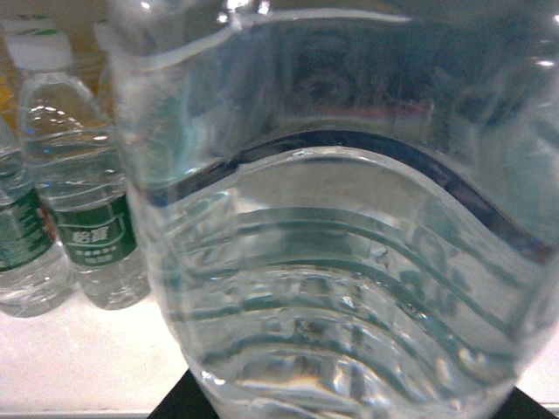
> Which one is closer to the lens, point (100, 150) or point (116, 251), in this image?
point (100, 150)
> Depth of point (96, 317) minus depth of point (42, 171), in cm?
about 7.6 centimetres
> Point (116, 251) from point (11, 255), distance, in cm?
about 7.6 centimetres
> Please tell me the depth of point (69, 360) as seen from the camera. Measure in cm.
about 28.0 centimetres
> Point (96, 317) from point (69, 360), distance, in cm?
about 4.4 centimetres
> How far does point (34, 230) lie from the point of view of this shot, in cm?
about 27.7 centimetres
> Distance of point (11, 255) from the lens, in cm?
about 26.8 centimetres
